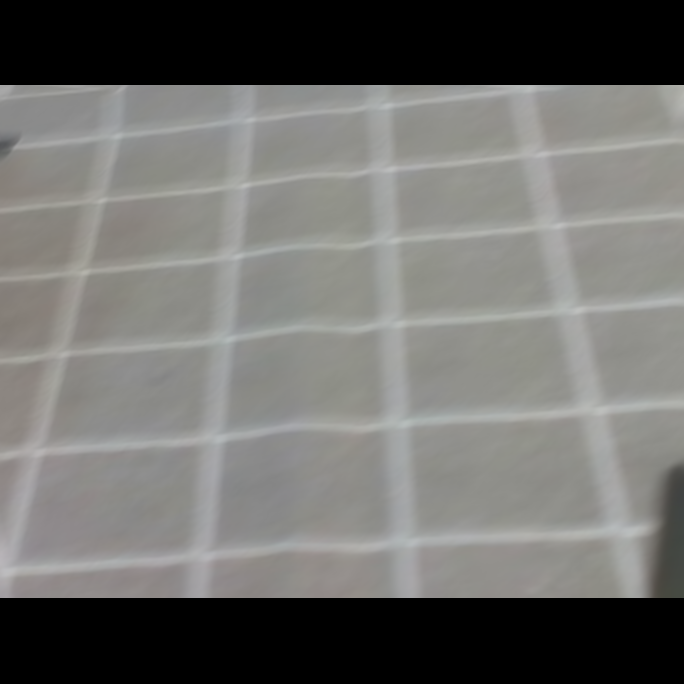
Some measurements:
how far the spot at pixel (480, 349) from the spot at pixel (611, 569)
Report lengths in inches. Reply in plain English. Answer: The distance from the spot at pixel (480, 349) to the spot at pixel (611, 569) is 3.1 inches.
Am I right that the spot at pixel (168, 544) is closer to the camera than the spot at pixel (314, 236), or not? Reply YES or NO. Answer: YES
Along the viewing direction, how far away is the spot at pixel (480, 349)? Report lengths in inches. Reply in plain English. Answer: Looking through the camera, the spot at pixel (480, 349) is about 13.4 inches away.
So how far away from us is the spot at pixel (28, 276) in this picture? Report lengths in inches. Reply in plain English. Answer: From the viewpoint of this photo, the spot at pixel (28, 276) is 15.2 inches away.
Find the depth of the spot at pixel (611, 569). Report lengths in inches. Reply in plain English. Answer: Relative to the camera, the spot at pixel (611, 569) sits at a depth of 11.2 inches.
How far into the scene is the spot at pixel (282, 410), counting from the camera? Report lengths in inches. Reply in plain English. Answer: The camera is separated from the spot at pixel (282, 410) by 13.0 inches.
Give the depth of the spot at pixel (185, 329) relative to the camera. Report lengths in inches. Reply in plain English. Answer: Looking through the camera, the spot at pixel (185, 329) is about 14.2 inches away.
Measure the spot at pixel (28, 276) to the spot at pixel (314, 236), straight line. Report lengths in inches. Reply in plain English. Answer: The straight-line distance between the spot at pixel (28, 276) and the spot at pixel (314, 236) is 3.5 inches.
